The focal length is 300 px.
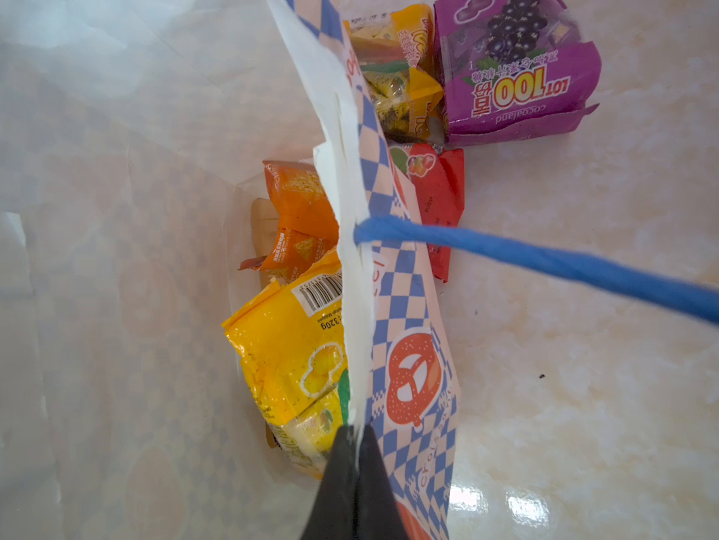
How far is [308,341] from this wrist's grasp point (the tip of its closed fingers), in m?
0.100

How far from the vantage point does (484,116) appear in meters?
0.291

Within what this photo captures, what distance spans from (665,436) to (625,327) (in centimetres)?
8.7

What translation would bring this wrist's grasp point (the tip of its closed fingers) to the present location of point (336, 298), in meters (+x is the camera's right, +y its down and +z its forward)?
(-0.012, -0.033, 0.102)

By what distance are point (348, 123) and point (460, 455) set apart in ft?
1.045

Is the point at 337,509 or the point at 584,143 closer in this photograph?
the point at 337,509

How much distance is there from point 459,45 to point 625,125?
186mm

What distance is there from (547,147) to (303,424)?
351mm

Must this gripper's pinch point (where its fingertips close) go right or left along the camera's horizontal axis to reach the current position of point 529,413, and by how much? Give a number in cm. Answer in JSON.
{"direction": "right", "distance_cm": 16.4}

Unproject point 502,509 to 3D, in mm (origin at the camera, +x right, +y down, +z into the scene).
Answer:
(132, 208, 283)

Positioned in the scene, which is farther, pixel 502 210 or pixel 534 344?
pixel 502 210

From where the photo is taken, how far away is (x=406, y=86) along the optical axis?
310 millimetres

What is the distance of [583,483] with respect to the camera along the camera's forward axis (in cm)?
27.0

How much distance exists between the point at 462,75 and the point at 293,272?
24.2 cm

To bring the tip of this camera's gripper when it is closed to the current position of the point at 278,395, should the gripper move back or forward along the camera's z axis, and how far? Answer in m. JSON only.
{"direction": "forward", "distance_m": 0.089}

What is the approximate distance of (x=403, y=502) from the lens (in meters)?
0.113

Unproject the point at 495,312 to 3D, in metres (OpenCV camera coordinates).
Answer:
(0.140, 0.041, 0.315)

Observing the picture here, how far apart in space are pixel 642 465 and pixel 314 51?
376 millimetres

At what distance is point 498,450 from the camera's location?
292 millimetres

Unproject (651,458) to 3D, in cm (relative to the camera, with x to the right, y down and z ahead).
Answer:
(24.8, 15.0, 26.1)

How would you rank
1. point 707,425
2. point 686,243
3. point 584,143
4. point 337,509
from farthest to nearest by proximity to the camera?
point 584,143
point 686,243
point 707,425
point 337,509

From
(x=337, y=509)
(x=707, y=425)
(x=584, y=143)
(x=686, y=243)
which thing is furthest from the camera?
(x=584, y=143)

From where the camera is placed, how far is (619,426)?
27.1 centimetres

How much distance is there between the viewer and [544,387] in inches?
11.49

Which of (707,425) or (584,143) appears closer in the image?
(707,425)

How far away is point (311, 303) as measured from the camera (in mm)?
191

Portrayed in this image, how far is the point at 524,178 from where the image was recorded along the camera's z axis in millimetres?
332
